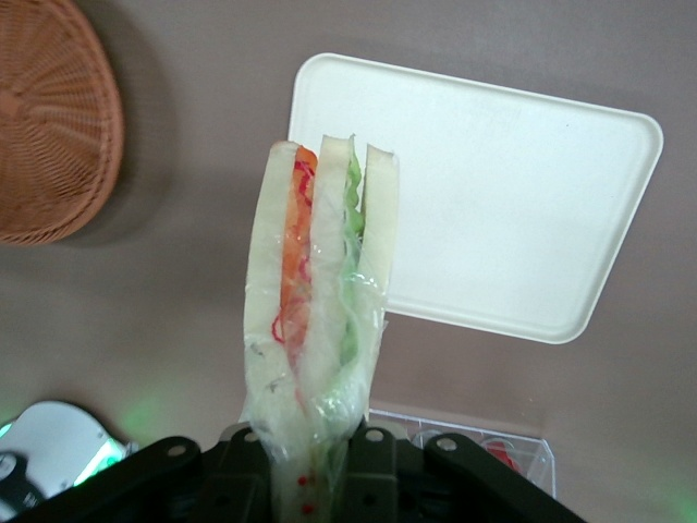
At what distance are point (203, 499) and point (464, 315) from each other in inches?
18.13

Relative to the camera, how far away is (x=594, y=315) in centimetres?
50.2

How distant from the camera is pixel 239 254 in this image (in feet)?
1.685

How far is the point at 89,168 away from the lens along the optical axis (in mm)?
474

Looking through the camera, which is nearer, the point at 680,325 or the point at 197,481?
the point at 197,481

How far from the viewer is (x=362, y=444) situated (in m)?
0.113

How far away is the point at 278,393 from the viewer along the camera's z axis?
123 millimetres

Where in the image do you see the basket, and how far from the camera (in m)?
(53,131), 0.463 m

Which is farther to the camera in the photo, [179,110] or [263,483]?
[179,110]

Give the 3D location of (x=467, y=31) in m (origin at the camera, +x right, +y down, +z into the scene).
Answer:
(0.114, -0.232, 0.412)

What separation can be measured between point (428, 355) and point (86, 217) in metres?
0.426

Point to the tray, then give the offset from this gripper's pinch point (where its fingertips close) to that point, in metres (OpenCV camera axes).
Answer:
(522,207), offset (0.200, -0.118, 0.301)

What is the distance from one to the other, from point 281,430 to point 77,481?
23.55 inches

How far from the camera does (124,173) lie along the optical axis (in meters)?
0.489

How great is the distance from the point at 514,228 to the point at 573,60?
174mm

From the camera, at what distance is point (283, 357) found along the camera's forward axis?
0.421ft

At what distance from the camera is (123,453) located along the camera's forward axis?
61.6cm

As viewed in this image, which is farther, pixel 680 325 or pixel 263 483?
pixel 680 325

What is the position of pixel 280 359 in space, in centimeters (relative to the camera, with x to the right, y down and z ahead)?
(-2.2, 2.8, 12.8)
